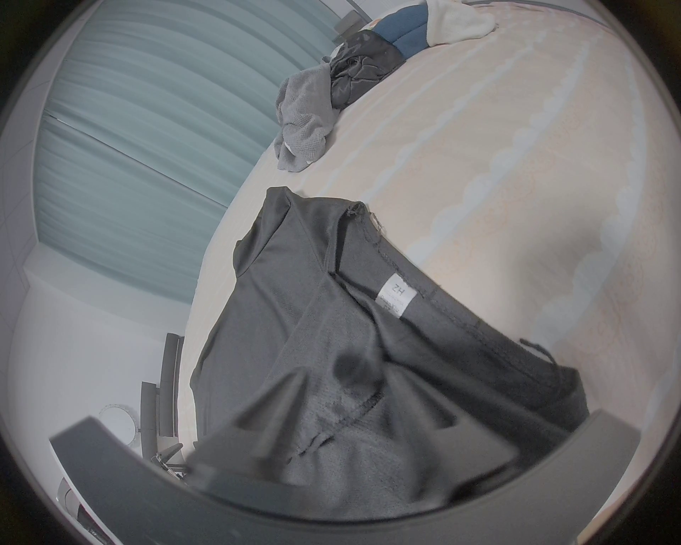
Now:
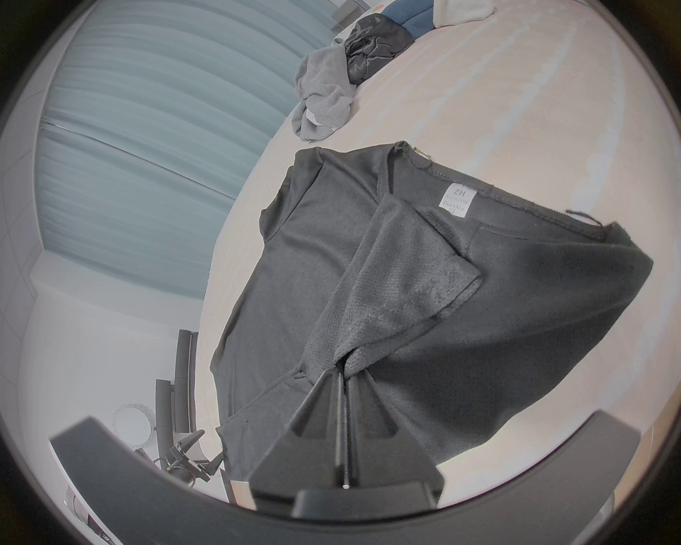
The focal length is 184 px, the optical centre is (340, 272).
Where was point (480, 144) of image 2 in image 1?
[440, 221]
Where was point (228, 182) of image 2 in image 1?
[222, 190]
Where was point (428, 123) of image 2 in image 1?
[391, 178]
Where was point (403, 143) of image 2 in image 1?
[359, 205]
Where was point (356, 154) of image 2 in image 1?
[316, 206]
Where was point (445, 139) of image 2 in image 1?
[403, 206]
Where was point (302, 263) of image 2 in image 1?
[261, 313]
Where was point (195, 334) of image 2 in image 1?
[181, 339]
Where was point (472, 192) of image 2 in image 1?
[412, 292]
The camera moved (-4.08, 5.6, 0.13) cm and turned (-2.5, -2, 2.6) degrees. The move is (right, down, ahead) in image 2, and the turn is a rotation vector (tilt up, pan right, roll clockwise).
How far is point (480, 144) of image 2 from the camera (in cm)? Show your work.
Match in image 1: (440, 221)
Lens distortion: too large to triangulate
Depth by eye ≈ 9.9 cm
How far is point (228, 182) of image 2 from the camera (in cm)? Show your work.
Match in image 1: (222, 190)
Lens distortion: too large to triangulate
Depth by eye ≈ 129.8 cm
